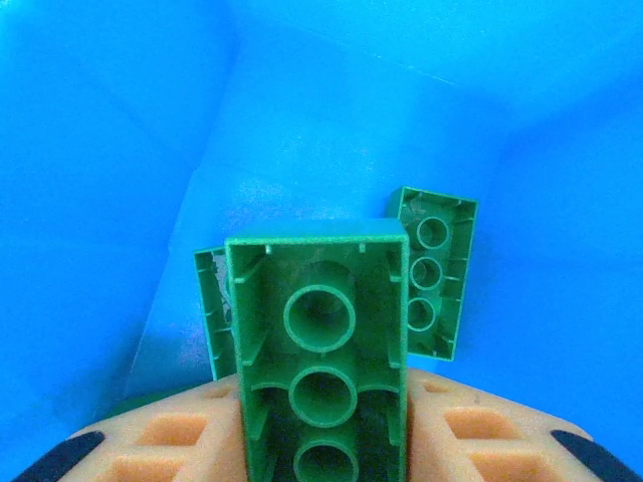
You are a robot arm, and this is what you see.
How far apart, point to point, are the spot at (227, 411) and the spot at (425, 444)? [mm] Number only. 35
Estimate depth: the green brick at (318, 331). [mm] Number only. 77
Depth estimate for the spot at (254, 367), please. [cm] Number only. 8
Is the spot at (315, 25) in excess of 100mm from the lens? yes
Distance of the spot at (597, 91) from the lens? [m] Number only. 0.13
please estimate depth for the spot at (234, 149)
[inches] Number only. 7
